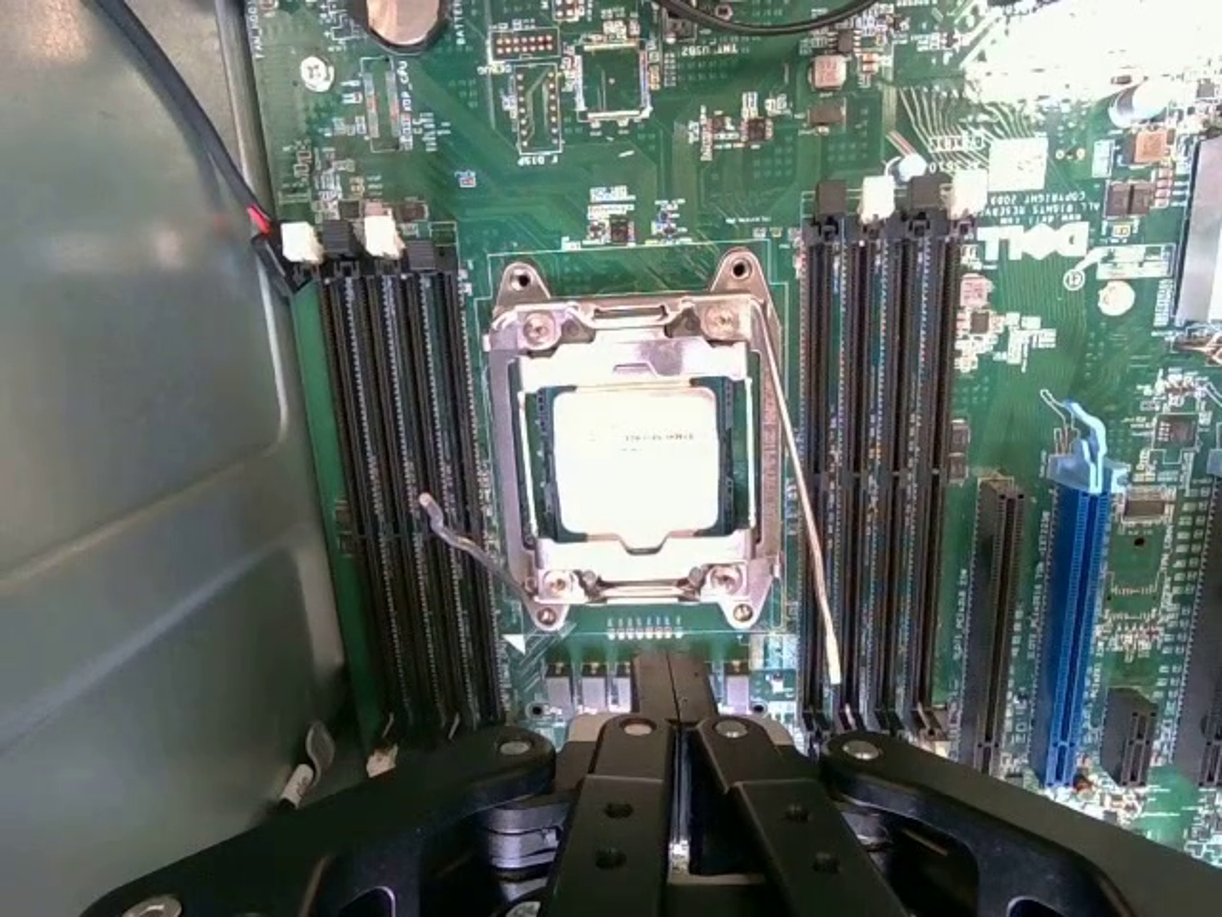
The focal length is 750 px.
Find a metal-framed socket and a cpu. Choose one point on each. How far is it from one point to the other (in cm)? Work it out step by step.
Metal-framed socket: pixel (505, 459), depth ≈ 20.6 cm
Cpu: pixel (632, 453), depth ≈ 19.9 cm
Offset in the image plane ≈ 3.5 cm
Depth offset = 20.6 - 19.9 = 0.7 cm
Straight-line distance = sqrt(offset in the image plane^2 + depth offset^2) = sqrt(3.5^2 + 0.7^2) = 3.6 cm
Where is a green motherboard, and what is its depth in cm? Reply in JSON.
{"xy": [632, 113], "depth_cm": 18.1}
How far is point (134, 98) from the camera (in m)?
0.146
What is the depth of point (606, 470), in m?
0.200
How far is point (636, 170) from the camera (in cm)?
18.4
